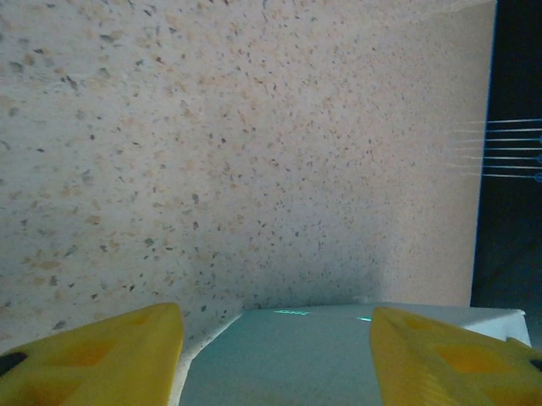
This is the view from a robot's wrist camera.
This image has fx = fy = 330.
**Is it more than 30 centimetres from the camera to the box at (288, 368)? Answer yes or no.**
no

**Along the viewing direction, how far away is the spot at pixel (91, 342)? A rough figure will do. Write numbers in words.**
seven centimetres

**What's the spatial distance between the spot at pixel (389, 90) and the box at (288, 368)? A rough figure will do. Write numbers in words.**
twenty-four centimetres

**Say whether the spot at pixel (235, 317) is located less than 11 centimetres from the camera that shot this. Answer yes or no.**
no

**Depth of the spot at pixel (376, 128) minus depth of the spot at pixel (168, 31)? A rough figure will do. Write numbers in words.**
fourteen centimetres

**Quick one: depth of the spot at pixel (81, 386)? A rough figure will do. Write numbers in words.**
five centimetres

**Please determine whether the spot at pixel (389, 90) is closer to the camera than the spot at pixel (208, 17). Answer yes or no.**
no

